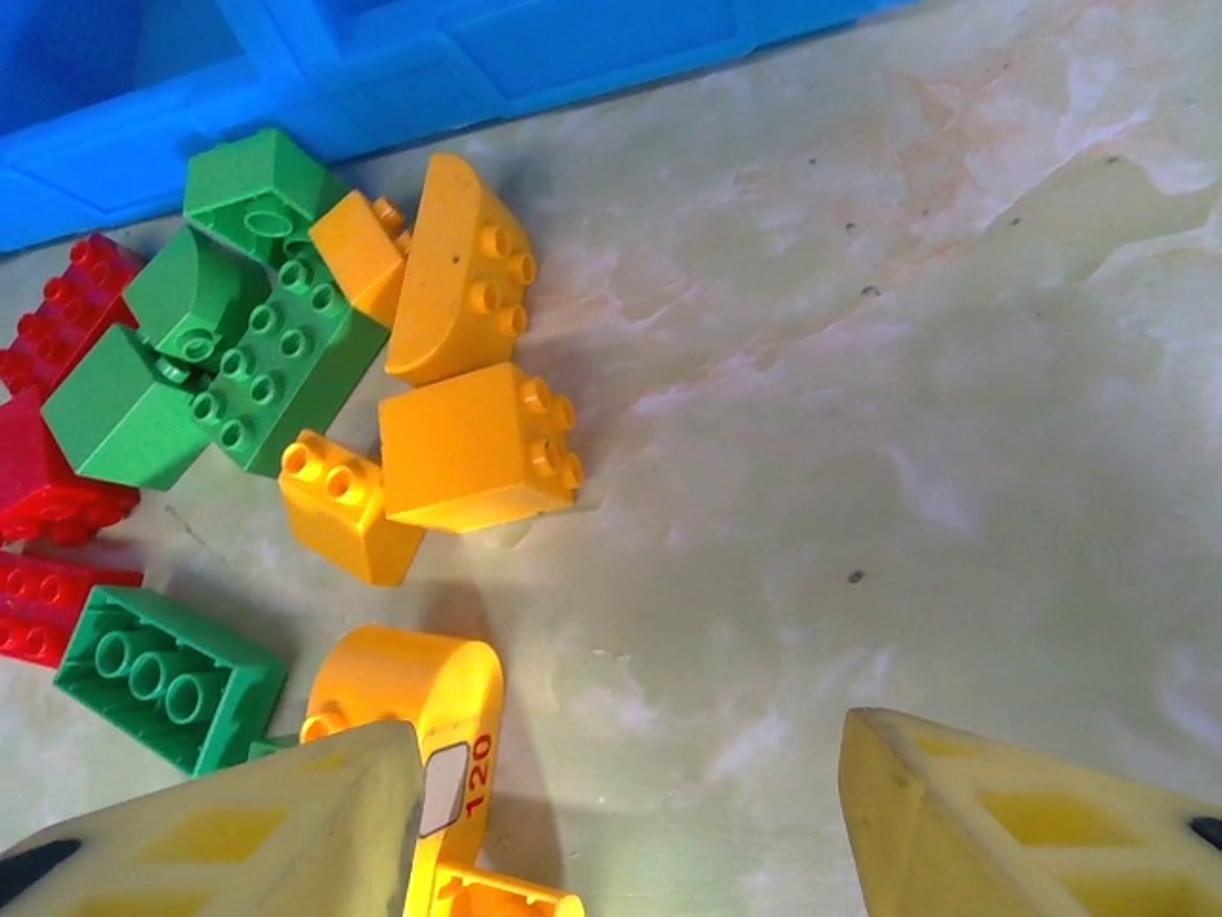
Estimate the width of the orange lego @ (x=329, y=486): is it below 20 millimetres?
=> Nope
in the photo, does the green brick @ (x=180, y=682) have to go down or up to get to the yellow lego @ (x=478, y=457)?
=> Up
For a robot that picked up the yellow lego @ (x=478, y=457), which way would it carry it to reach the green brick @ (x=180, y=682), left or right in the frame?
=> Left
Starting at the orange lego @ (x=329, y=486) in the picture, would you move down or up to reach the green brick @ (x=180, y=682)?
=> Down
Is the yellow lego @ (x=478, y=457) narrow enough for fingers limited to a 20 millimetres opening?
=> Nope
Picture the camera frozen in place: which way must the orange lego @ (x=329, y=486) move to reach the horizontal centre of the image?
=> Right
